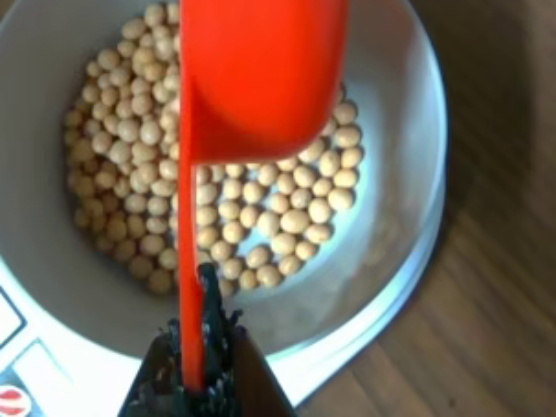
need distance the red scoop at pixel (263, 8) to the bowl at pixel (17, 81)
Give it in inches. Around 3.6 inches
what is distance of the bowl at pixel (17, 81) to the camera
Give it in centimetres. Around 15.8 centimetres
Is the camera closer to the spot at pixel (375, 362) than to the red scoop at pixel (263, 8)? No
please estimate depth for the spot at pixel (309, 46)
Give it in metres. Around 0.103 metres
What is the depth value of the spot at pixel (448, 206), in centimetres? Around 22.6 centimetres
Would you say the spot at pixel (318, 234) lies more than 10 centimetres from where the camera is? Yes
